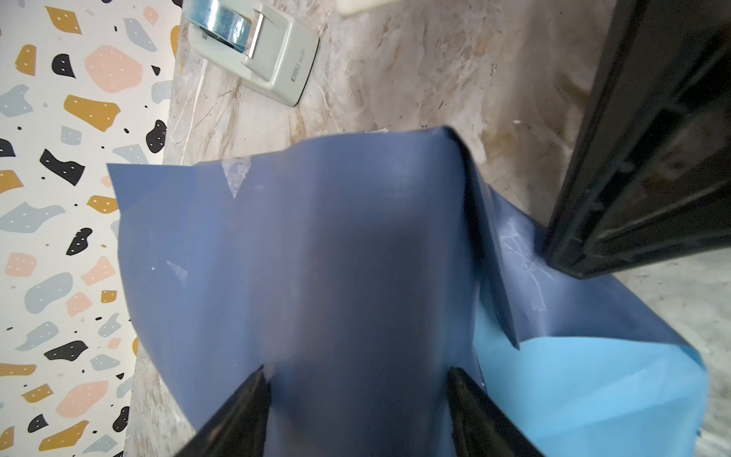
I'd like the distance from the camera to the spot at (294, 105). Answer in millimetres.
207 millimetres
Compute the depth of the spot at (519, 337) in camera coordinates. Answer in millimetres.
108 millimetres
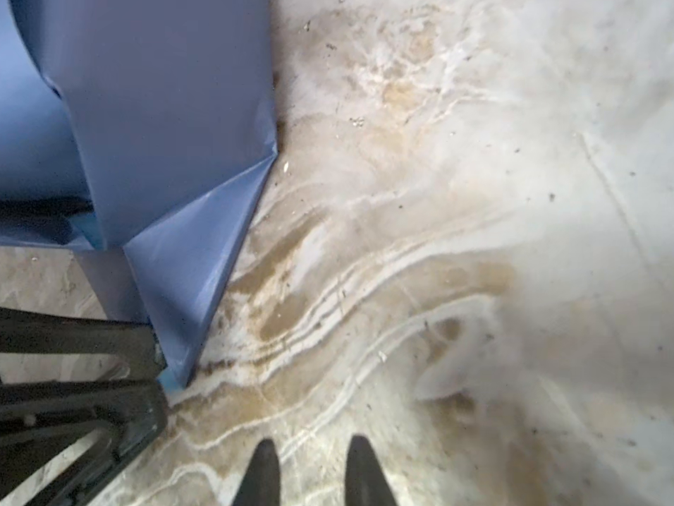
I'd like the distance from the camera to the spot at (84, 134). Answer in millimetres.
99 millimetres
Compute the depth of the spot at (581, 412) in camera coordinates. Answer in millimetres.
111 millimetres
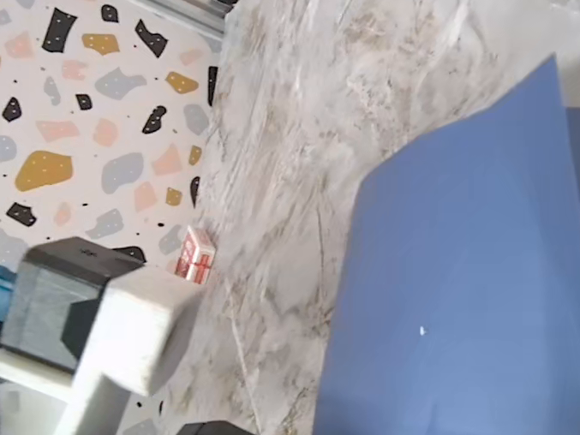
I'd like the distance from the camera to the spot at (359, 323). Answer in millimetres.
177 millimetres
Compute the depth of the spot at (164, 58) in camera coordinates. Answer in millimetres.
826 millimetres
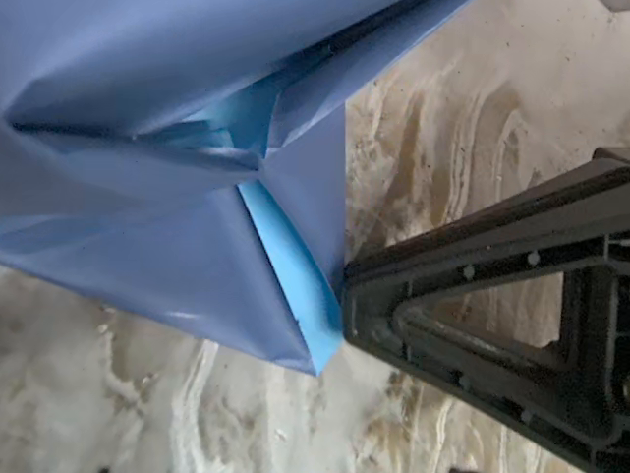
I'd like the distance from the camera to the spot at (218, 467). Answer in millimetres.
154 millimetres
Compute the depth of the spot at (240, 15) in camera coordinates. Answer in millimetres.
85 millimetres
